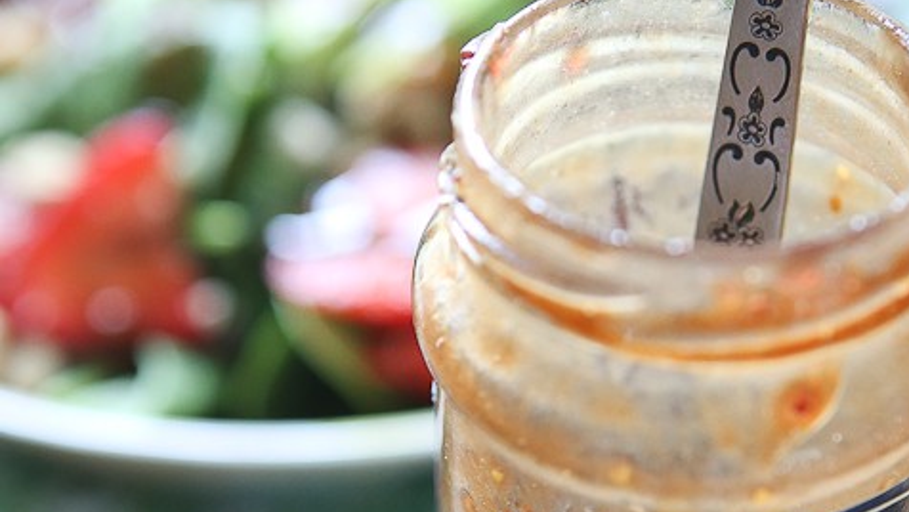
Prompt: What's the camera's distance to the sliced strawberry @ (361, 268)? No need to be exact. Answer in a sentence.
Response: Along the camera's viewing axis, the sliced strawberry @ (361, 268) is 498 mm out.

Prompt: Find the distance between the jar rim and the camera. No need to be exact. Answer in a sentence.
Response: The distance between the lens and the jar rim is 314 mm.

Prompt: If you stretched a string from the surface at (348, 386) straight to the jar rim @ (709, 249), how long would it be? No need to be exact. Answer in a sentence.
Response: The surface at (348, 386) and the jar rim @ (709, 249) are 187 mm apart.

